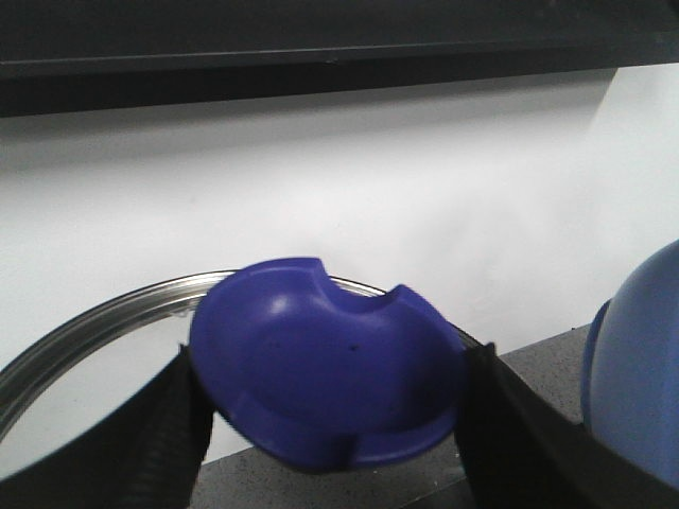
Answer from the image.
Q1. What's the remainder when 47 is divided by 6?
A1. The remainder is 5, since 6 times 7 is 42.

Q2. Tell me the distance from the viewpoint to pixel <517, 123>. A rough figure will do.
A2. Approx. 428 millimetres.

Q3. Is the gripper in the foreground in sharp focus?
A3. No, it's blurry

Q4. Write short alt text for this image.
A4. A wrist-camera view of a dark gripper in front of a curved metallic rim and a pale wall, with blue objects nearby.

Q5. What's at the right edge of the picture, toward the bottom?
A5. A rounded, lighter blue object, maybe a bowl

